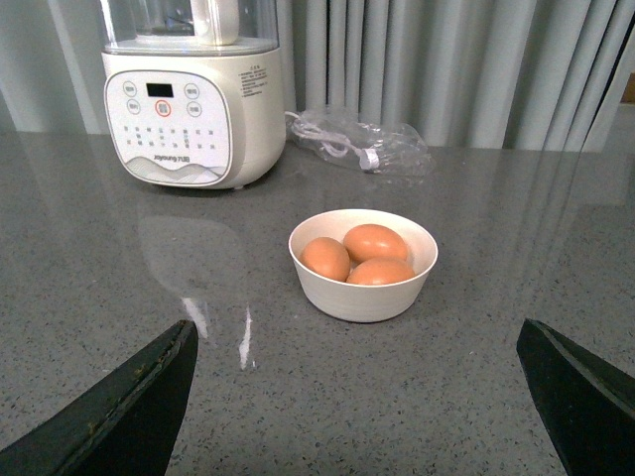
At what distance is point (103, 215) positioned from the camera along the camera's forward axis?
462 millimetres

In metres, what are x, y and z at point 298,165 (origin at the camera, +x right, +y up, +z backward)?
(-0.031, 0.121, -0.612)

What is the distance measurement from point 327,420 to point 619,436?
7.17 inches

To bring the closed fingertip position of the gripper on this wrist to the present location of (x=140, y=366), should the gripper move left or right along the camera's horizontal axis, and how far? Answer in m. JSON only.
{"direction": "left", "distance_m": 0.043}

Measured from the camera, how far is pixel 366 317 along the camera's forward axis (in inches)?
11.66

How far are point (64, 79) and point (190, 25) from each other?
1.347 feet

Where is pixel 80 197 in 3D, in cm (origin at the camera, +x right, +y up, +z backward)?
(-30.5, 5.8, -50.4)

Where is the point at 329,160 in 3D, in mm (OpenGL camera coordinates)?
(18, 132, -627)

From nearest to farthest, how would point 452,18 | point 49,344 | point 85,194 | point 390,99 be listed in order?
point 49,344 < point 85,194 < point 452,18 < point 390,99

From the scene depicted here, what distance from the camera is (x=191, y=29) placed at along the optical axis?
0.464m

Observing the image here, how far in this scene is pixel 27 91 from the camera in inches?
29.02

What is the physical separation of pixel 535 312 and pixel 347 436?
19.2 cm

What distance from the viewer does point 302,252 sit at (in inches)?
12.88

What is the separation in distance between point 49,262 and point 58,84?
1.757ft

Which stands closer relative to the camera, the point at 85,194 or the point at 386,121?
the point at 85,194

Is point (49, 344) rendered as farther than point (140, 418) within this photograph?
Yes

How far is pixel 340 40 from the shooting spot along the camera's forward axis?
0.622 metres

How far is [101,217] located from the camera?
457mm

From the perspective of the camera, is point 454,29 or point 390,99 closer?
point 454,29

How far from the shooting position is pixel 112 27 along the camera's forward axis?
17.08 inches

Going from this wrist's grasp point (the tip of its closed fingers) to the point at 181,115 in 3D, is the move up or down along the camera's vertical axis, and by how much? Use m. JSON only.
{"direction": "up", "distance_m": 0.164}

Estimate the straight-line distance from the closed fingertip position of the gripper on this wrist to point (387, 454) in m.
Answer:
0.151

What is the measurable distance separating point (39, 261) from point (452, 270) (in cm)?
39.5

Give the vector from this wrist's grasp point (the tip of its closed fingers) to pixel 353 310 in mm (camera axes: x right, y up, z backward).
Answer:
(18, -28, -192)

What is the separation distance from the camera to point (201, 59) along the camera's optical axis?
414mm

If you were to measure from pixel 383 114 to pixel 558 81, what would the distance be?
0.283 meters

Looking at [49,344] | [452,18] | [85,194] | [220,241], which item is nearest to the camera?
[49,344]
